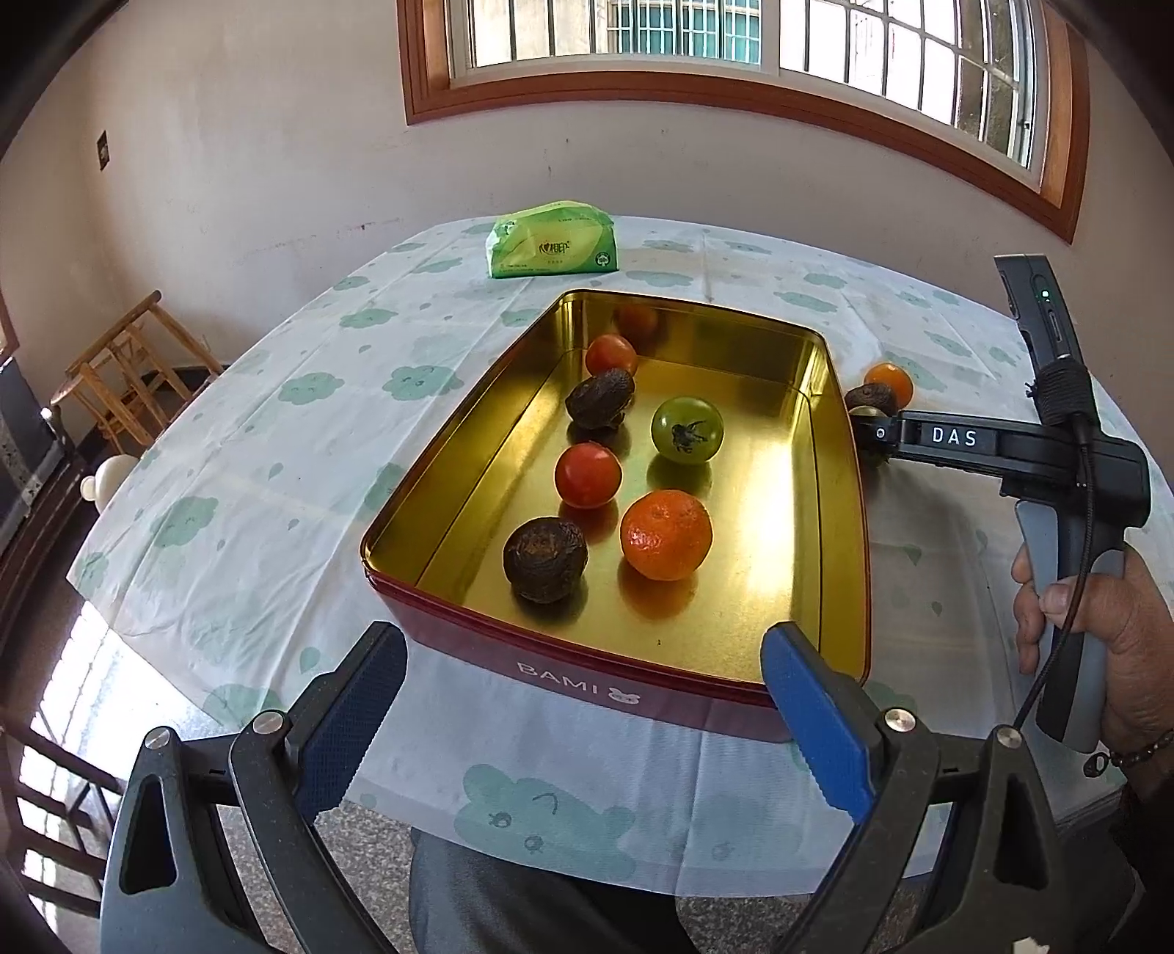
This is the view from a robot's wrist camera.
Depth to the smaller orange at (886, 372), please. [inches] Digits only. 10.3
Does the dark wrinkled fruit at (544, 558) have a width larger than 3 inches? no
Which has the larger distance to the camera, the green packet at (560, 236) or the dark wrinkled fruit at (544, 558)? green packet
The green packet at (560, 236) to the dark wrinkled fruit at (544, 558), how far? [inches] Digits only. 14.7
